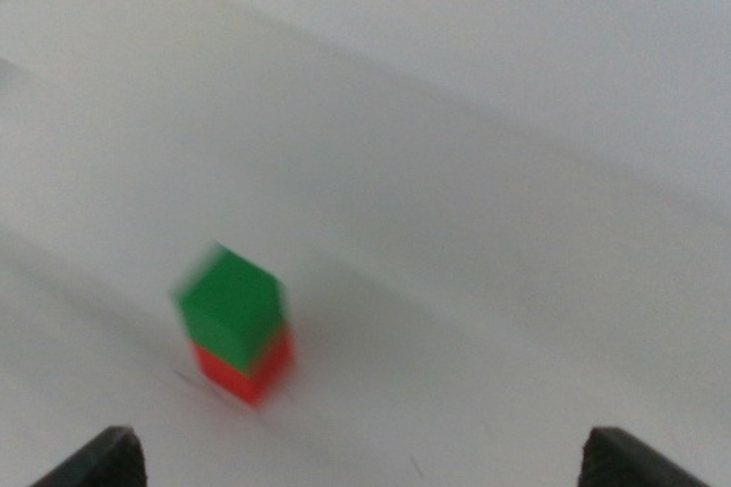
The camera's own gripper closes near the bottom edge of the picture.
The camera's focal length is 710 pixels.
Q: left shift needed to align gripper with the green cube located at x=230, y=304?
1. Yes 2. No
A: 1
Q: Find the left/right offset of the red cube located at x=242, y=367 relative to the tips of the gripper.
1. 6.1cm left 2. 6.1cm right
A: 1
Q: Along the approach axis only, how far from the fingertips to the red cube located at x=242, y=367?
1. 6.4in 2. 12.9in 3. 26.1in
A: 2
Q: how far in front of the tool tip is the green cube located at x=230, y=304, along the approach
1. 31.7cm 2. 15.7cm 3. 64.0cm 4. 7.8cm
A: 1
